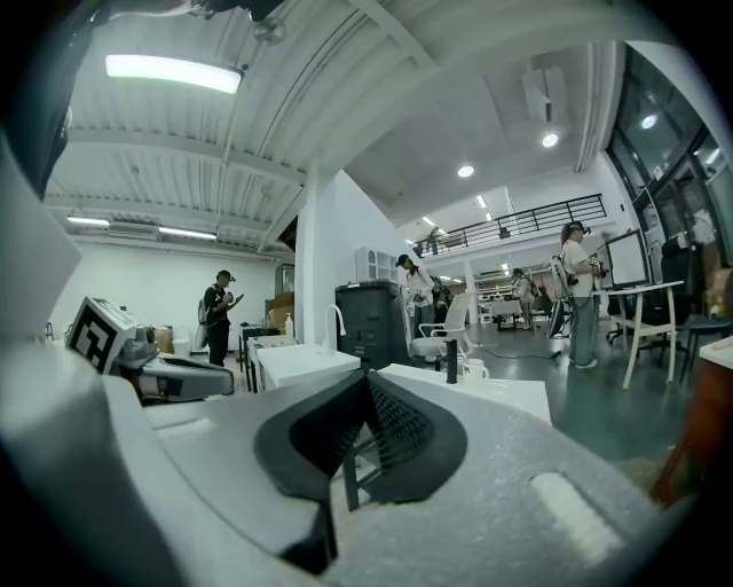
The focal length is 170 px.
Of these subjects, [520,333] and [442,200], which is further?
[442,200]

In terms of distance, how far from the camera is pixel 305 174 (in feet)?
6.172

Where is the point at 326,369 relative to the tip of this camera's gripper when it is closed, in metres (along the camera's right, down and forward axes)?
(-0.190, 0.345, 0.697)

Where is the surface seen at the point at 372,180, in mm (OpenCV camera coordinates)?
(223, -3856, 5495)

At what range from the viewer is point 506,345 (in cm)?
229.9

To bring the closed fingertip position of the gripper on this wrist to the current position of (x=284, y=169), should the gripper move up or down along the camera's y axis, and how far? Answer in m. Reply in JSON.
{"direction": "up", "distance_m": 1.502}

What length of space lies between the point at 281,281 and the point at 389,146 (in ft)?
15.443

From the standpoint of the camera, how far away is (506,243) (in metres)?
4.291

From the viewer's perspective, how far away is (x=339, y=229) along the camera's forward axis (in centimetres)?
273.7

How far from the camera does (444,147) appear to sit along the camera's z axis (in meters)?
3.939

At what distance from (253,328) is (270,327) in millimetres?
298

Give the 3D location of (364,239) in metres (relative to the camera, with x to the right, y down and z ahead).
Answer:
(-0.032, -0.963, 3.193)

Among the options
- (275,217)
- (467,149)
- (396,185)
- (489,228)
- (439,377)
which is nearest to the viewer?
(439,377)

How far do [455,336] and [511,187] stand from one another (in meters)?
6.378

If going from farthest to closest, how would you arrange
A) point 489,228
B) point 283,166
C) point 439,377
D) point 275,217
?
point 489,228
point 275,217
point 283,166
point 439,377

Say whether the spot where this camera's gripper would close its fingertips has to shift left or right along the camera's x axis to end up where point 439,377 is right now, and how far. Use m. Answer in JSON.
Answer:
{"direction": "right", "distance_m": 0.314}

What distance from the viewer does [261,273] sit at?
402.1 centimetres

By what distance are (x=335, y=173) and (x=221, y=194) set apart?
62.88 inches

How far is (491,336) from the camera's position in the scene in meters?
3.078

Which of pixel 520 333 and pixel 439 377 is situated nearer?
pixel 439 377

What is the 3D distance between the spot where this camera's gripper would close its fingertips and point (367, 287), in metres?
1.344

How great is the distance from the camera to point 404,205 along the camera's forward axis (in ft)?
21.807

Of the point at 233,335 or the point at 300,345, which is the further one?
the point at 233,335

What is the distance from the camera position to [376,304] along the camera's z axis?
1.419m

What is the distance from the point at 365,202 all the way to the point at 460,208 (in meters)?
4.736

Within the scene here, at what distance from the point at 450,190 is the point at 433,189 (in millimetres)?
639

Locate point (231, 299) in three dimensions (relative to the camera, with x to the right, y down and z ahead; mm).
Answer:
(-1858, 138, 2030)
